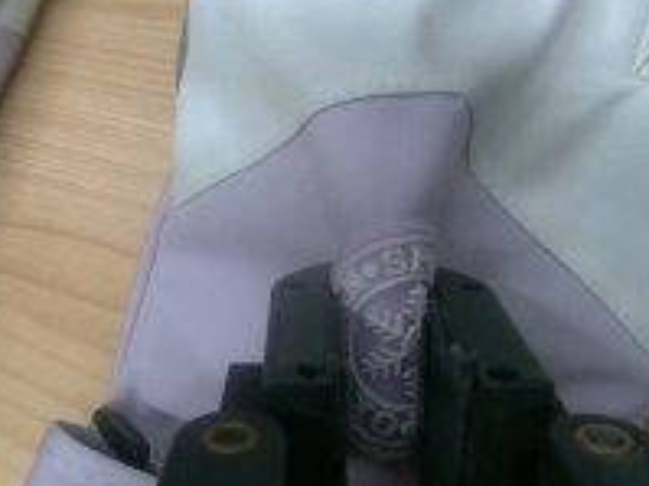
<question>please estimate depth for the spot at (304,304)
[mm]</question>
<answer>93 millimetres</answer>
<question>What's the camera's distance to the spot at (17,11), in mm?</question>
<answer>207 millimetres</answer>
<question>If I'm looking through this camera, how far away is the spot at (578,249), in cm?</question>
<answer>10.6 centimetres</answer>
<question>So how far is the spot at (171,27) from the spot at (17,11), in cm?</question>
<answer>4.4 centimetres</answer>
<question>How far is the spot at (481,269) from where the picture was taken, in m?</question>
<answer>0.107 metres</answer>
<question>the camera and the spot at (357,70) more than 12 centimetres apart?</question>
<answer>no</answer>
